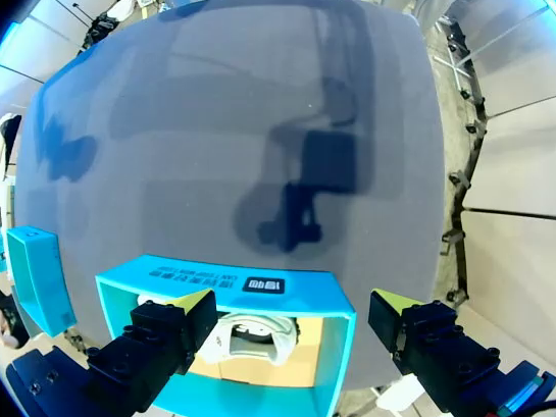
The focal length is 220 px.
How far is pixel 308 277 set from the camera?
325 mm

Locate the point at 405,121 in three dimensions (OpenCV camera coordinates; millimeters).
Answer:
(241, -169, 338)

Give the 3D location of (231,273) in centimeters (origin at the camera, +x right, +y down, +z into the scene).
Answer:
(-7.5, 10.3, 32.5)

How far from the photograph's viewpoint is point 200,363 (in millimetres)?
371

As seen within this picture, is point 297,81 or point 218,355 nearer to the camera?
point 218,355

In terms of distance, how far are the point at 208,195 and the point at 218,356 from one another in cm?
26.0

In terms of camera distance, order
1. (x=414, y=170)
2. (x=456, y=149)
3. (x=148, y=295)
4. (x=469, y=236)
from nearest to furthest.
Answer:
(x=148, y=295) → (x=414, y=170) → (x=469, y=236) → (x=456, y=149)

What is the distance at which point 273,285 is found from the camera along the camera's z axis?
11.33 inches

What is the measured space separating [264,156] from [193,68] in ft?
0.83

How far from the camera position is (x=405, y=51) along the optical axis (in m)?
0.33

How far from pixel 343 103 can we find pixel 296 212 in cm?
21.4

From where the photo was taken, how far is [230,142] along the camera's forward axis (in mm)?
353

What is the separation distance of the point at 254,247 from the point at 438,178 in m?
0.38

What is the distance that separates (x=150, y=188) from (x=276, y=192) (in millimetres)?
246

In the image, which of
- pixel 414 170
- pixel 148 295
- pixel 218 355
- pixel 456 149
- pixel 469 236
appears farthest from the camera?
pixel 456 149

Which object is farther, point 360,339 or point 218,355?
point 360,339

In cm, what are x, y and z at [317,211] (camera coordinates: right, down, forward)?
(6.5, 0.5, 35.1)

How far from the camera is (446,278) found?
43.16 inches

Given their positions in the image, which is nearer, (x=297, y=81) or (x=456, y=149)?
(x=297, y=81)

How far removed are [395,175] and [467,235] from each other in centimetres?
112.0

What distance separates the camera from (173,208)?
363mm

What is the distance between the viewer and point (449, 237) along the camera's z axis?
1.02 m

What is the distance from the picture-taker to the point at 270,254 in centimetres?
35.7
